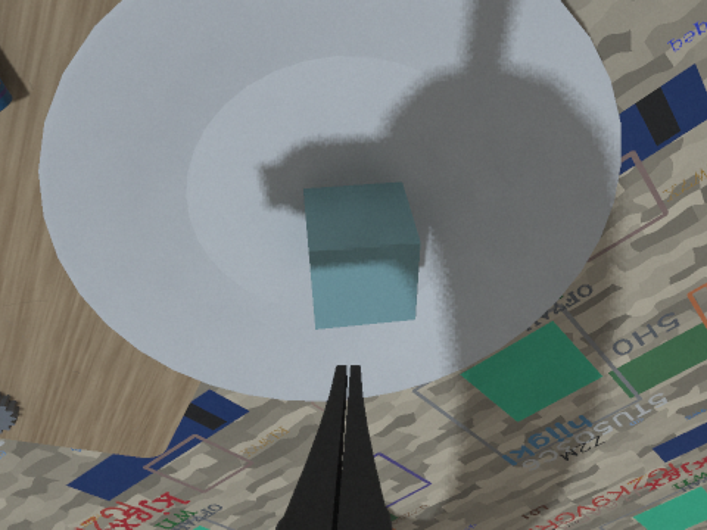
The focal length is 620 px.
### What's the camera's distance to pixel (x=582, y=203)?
Roughly 275 mm.

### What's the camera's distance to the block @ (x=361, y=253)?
Roughly 242 mm.

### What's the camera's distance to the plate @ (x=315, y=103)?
Roughly 246 mm.

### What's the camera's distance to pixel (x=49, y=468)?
Roughly 391 mm.

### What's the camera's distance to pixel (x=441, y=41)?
Roughly 229 mm.

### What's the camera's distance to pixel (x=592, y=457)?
Roughly 464 mm.

